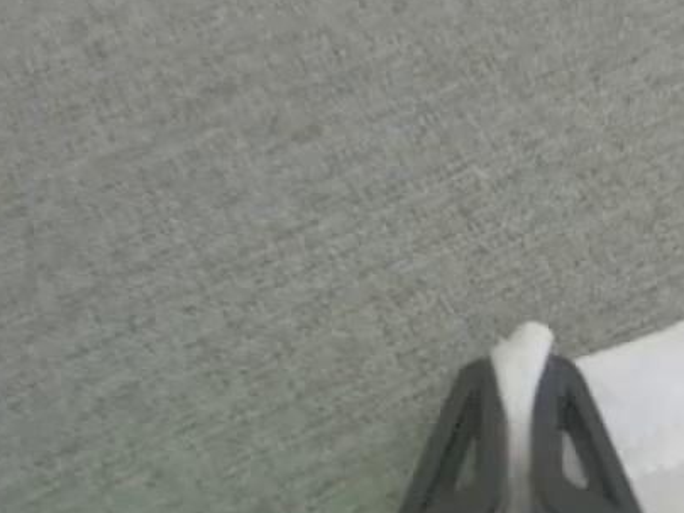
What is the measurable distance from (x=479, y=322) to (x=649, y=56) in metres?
0.04

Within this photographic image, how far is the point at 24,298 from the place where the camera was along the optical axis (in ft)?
0.36

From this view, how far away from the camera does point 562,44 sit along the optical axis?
110mm

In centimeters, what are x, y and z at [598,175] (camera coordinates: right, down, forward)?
(3.3, -1.1, 10.2)

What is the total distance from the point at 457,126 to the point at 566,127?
14mm

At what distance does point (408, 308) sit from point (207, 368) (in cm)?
2.5

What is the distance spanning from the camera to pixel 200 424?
0.324 ft

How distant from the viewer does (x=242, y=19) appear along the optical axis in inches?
4.69

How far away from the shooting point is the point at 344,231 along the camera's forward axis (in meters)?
0.10

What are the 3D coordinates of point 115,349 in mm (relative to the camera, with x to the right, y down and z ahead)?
(-27, 11, 104)

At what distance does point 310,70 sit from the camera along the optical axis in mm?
114

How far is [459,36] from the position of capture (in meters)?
0.11

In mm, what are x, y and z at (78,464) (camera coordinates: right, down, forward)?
(-30, 24, 100)

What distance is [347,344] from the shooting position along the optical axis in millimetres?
99

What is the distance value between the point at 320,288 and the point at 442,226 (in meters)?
0.02

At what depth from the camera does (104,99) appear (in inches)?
4.63

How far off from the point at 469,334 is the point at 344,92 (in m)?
0.04

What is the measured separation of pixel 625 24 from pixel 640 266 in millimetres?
35
